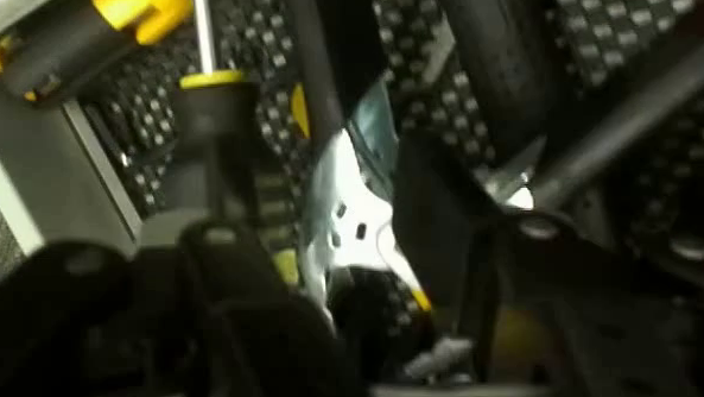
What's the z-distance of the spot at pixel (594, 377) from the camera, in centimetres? About 9.4 centimetres.
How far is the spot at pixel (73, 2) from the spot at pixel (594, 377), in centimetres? ~24.1 centimetres
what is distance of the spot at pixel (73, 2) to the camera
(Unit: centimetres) Roughly 28.5 centimetres from the viewpoint.
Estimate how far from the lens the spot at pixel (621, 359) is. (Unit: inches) Approximately 3.8 inches.
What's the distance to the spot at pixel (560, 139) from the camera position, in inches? Close to 10.2 inches.
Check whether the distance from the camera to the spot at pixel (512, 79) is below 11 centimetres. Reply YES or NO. NO
